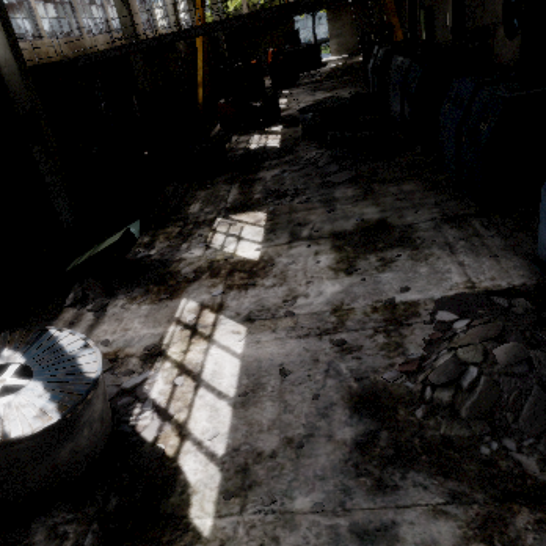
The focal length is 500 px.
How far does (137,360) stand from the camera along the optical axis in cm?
685

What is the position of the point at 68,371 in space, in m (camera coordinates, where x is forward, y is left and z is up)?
(5.12, 2.20, -1.06)

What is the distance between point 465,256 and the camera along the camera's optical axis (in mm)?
7937

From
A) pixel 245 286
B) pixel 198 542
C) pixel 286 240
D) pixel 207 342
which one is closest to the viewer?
pixel 198 542

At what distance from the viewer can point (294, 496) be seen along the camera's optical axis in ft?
14.2

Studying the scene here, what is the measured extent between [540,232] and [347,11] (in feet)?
148

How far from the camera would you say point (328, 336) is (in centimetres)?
657

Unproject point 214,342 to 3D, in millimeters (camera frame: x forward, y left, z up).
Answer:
(6916, 849, -998)

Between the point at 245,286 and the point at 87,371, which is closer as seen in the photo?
the point at 87,371

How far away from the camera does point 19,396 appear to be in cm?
475

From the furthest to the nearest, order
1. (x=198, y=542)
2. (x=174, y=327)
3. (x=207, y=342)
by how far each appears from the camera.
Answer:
(x=174, y=327) → (x=207, y=342) → (x=198, y=542)

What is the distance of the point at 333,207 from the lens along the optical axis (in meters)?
11.1

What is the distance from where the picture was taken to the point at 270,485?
449cm

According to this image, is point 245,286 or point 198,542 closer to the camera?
point 198,542

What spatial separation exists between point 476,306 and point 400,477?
300 cm

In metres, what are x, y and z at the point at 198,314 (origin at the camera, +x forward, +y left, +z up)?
(7.75, 1.20, -0.68)

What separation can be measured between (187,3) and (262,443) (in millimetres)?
48864

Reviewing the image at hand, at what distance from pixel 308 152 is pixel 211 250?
7.14 meters

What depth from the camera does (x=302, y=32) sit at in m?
67.9

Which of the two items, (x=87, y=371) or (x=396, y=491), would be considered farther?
(x=87, y=371)

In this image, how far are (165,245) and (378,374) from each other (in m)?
6.55

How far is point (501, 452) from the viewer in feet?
14.6

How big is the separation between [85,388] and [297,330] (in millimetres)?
2999
